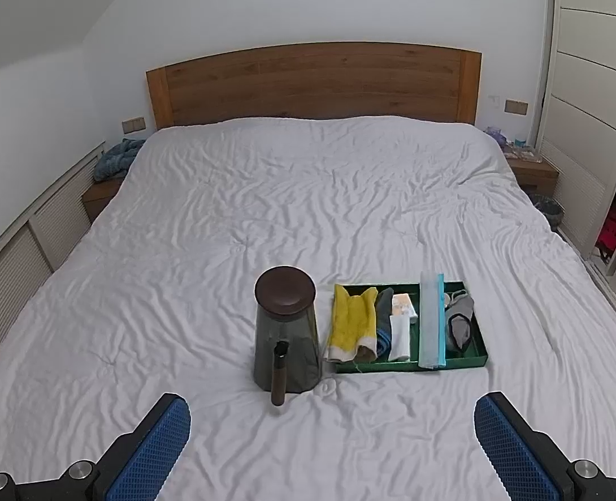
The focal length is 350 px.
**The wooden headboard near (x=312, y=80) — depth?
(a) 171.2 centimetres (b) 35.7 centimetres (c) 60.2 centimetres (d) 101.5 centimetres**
a

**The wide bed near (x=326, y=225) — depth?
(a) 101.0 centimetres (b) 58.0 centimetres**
a

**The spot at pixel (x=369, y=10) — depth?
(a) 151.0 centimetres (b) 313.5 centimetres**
a

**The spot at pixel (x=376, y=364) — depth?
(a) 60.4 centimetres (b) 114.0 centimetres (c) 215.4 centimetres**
a

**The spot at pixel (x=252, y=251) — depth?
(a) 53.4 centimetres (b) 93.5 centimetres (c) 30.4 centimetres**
b

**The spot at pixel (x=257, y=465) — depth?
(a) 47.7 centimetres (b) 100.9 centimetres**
a

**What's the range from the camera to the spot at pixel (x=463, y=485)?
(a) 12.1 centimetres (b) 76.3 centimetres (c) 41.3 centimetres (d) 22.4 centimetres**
c

